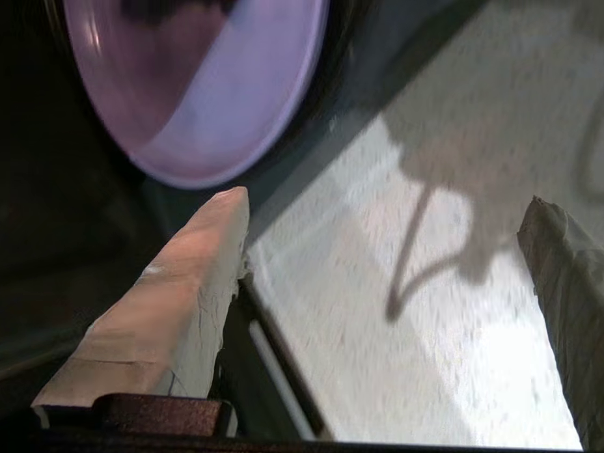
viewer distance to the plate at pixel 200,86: 24.6 cm.
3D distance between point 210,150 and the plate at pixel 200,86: 3.6 cm.
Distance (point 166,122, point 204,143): 3.1 cm.
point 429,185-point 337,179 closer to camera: Point 429,185.
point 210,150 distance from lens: 24.8 cm.
